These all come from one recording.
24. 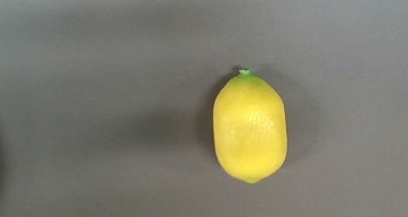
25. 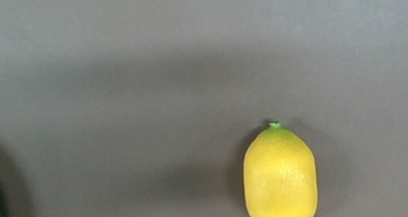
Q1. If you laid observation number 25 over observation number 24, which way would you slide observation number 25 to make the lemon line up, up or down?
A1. up

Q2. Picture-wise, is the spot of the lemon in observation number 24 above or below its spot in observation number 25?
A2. above

